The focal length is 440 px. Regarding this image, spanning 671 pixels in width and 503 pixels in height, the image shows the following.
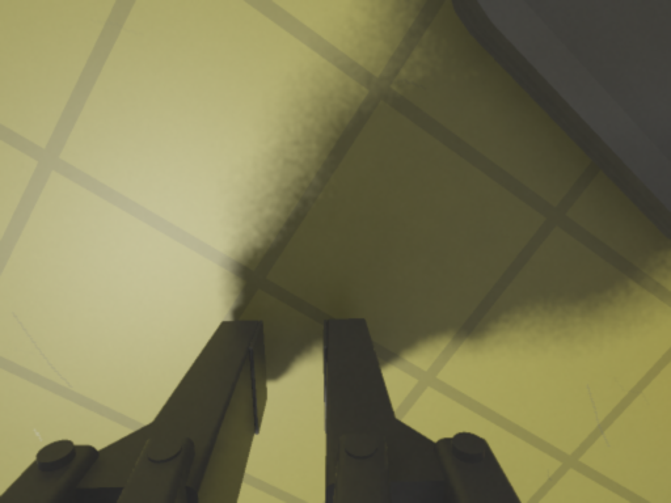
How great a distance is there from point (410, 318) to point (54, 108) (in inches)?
3.92

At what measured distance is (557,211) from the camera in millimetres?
111

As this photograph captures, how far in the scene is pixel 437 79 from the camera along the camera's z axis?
101 mm

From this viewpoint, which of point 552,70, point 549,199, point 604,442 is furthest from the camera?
point 604,442

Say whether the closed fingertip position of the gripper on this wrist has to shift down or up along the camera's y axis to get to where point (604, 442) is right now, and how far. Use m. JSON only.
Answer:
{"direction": "down", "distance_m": 0.030}

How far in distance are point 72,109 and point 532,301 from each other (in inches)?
4.85

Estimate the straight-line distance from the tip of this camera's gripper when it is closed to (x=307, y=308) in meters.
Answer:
0.013

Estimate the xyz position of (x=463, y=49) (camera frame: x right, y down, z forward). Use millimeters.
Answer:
(29, -46, 99)

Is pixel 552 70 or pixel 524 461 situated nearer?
pixel 552 70

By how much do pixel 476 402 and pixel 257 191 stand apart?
8.6 cm

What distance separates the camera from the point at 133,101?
99mm

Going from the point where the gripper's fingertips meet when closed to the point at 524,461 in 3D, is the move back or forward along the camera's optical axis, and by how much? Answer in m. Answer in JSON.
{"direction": "forward", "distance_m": 0.020}

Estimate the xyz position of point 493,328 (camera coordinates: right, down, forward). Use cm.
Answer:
(4.3, 2.1, 12.0)

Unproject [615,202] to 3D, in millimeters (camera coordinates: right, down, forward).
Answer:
(71, -13, 111)

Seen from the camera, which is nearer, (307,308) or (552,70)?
(552,70)

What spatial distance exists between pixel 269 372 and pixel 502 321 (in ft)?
0.215

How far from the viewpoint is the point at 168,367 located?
4.64 inches

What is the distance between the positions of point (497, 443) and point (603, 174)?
0.082 m

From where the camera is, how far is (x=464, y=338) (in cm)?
12.0

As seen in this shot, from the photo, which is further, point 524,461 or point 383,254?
point 524,461

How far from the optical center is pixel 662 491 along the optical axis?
139mm

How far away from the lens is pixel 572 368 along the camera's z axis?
125 millimetres

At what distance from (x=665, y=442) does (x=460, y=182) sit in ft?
0.348

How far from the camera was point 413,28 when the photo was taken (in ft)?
0.320

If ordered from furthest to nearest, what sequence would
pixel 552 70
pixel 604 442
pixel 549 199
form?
1. pixel 604 442
2. pixel 549 199
3. pixel 552 70

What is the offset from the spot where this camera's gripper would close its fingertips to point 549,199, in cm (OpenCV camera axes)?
(6.5, -4.1, -0.3)

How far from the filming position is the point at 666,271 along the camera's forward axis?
0.118 m
